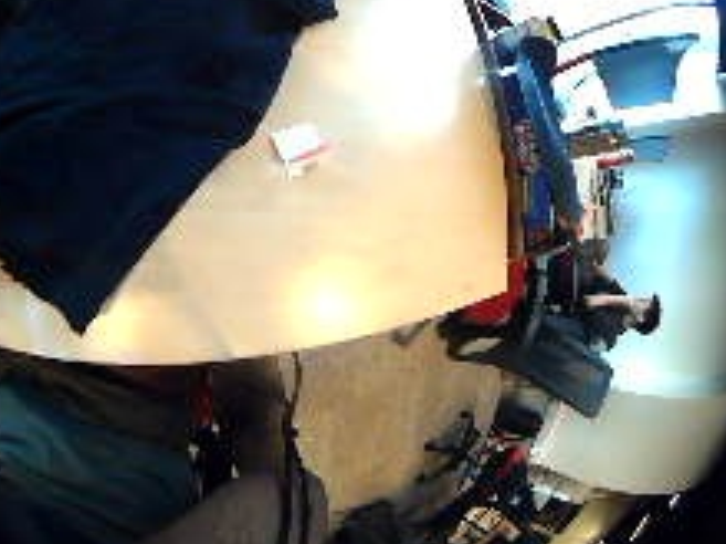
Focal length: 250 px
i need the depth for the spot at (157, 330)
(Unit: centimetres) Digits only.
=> 14.5
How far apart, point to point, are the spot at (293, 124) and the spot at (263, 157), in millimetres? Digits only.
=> 38
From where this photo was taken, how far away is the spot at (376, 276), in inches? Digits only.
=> 9.6
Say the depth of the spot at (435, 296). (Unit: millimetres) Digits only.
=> 297
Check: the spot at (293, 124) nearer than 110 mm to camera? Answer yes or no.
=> no
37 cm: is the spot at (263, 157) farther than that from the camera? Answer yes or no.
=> no
